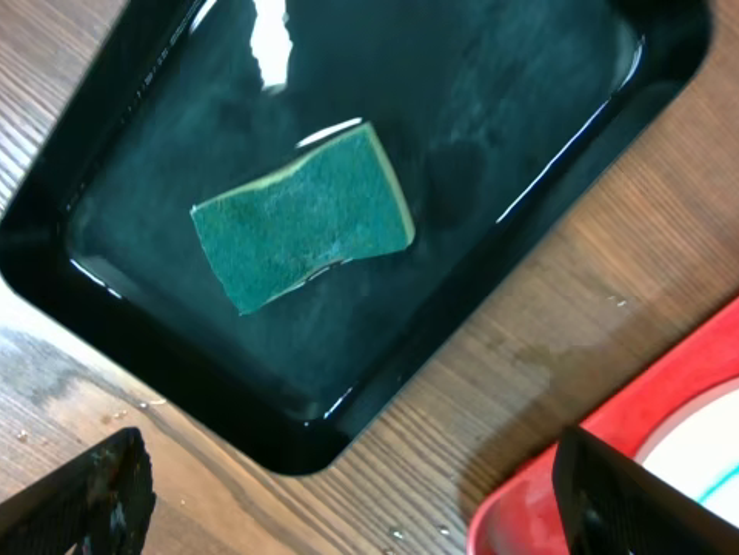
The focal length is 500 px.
the sponge @ [319, 215] left/right from fingers - Left: 0.015 meters.
the tray @ [508, 90] left/right from fingers - Right: 0.071 meters.
approach-axis distance from the fingertips to the sponge @ [319, 215] - 0.139 meters.
